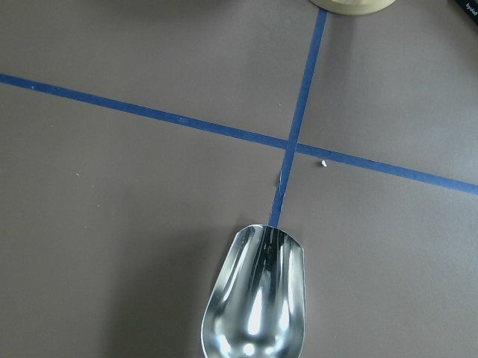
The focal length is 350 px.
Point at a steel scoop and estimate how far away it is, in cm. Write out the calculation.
Pixel: (255, 315)
Endpoints: (212, 291), (304, 291)
Apparent span = 304 - 212 = 92 px
Physical span ≈ 9.2 cm
Depth = focal length * physical span / apparent span = 350 * 9.2 / 92 = 35.0 cm
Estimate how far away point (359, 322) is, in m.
0.36
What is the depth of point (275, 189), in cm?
37.0
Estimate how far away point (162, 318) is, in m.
0.36
